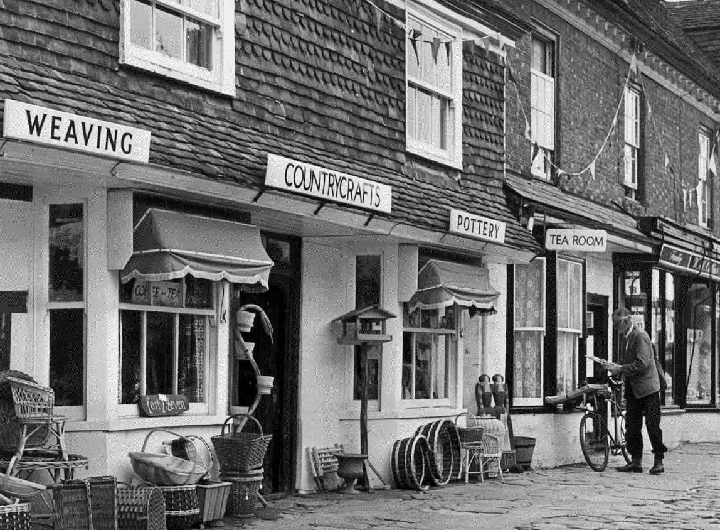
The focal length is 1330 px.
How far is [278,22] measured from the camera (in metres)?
11.4

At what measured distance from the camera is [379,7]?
42.5 ft

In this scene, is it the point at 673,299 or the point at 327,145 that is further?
the point at 673,299

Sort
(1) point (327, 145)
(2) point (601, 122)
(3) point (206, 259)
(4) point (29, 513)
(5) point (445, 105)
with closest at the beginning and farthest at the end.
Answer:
(4) point (29, 513), (3) point (206, 259), (1) point (327, 145), (5) point (445, 105), (2) point (601, 122)

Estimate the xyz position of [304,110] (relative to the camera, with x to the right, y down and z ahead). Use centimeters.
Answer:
(-49, -136, 1172)

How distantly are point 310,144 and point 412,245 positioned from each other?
1993 millimetres

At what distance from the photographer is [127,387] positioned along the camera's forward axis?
973 centimetres

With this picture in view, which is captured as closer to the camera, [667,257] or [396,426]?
[396,426]

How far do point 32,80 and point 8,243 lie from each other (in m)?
1.18

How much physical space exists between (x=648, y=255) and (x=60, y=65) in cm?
1174

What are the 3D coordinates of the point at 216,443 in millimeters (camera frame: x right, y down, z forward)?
(-1111, 1378, 10271)

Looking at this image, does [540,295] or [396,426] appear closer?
[396,426]

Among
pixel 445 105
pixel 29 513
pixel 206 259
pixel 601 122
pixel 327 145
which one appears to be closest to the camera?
pixel 29 513

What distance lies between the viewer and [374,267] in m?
13.1

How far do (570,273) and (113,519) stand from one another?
33.1ft

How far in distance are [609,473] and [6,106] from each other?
964 centimetres

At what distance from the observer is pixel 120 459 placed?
9.40 meters

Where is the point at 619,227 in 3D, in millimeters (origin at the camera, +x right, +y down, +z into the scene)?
(3496, -504, 17761)

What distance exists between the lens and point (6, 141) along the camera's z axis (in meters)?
7.94

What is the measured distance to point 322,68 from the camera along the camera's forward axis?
12007mm

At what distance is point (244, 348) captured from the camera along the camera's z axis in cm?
1105

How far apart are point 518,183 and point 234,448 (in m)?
7.03

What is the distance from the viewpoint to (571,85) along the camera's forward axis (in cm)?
1835
